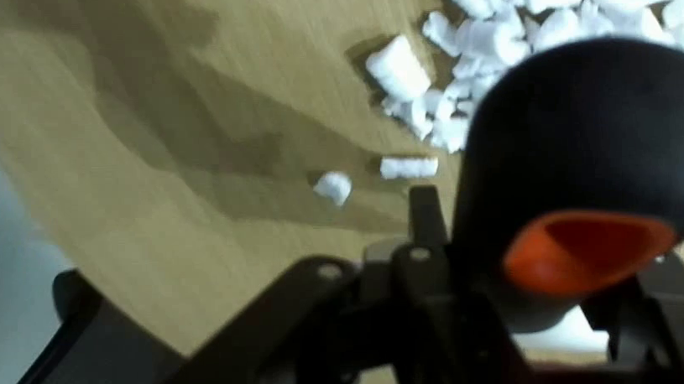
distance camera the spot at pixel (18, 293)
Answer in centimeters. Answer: About 147 cm.
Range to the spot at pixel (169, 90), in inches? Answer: Roughly 14 in from the viewpoint.
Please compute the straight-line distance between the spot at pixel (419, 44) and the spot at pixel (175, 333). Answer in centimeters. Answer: Looks like 39 cm.
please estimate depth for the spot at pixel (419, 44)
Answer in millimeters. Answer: 293 mm.
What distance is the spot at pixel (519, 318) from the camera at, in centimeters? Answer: It's 12 cm away.
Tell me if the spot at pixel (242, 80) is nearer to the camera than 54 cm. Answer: Yes
